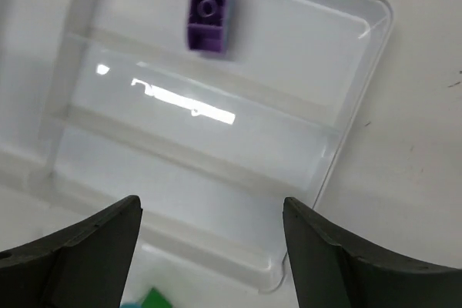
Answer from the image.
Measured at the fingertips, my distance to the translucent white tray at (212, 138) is 15 cm.
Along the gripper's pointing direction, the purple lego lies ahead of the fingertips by 17 cm.
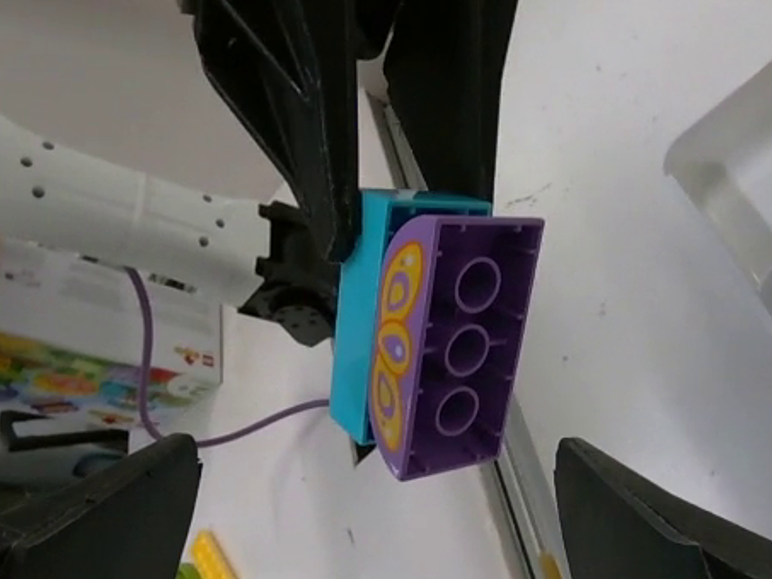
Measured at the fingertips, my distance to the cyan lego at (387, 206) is 6 cm.
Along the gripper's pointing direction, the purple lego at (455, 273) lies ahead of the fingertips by 3 cm.
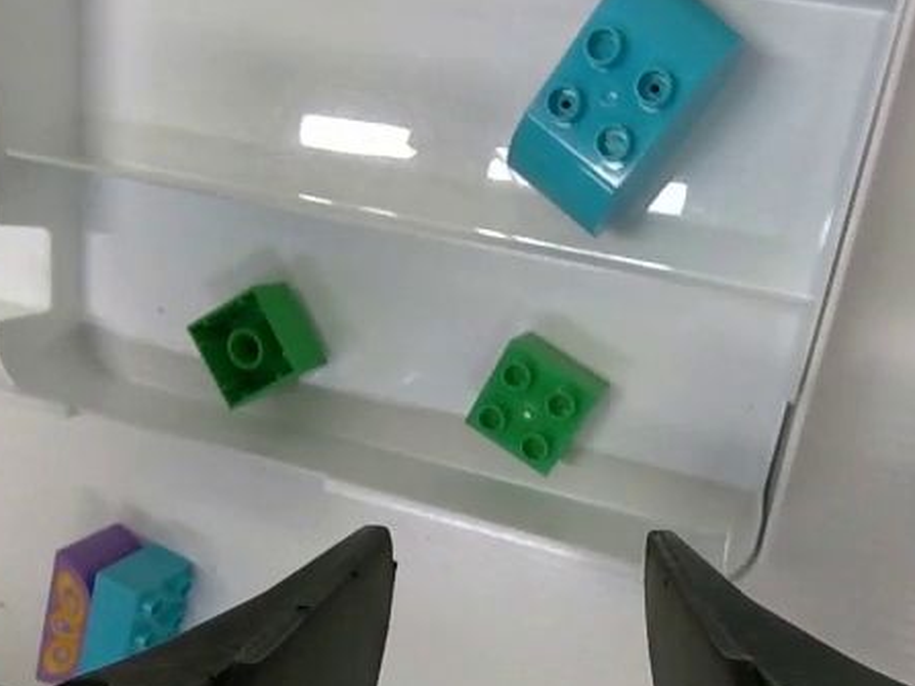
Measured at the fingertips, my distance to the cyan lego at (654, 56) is 13 cm.
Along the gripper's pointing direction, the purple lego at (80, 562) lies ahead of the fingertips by 8 cm.
